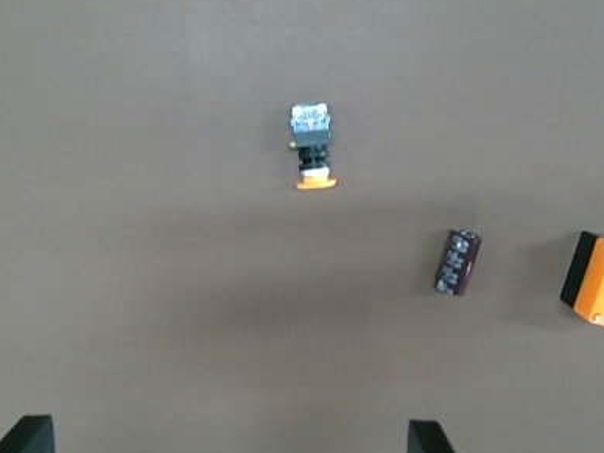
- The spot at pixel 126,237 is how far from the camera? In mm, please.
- 609 mm
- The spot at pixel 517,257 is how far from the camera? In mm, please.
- 622 mm
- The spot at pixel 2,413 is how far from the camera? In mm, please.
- 648 mm
